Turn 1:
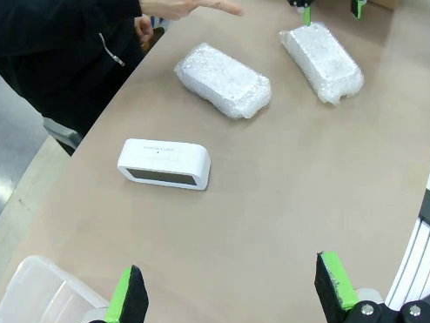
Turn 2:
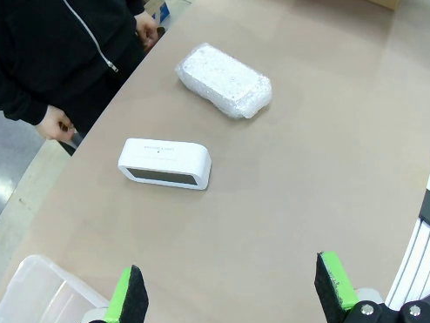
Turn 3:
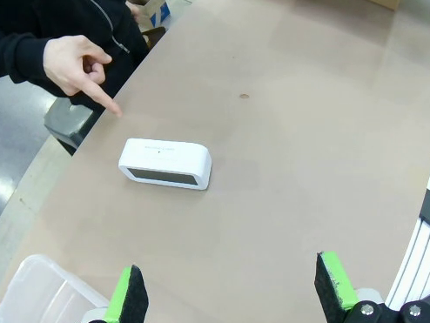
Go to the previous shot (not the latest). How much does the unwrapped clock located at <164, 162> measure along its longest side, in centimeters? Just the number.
14.1
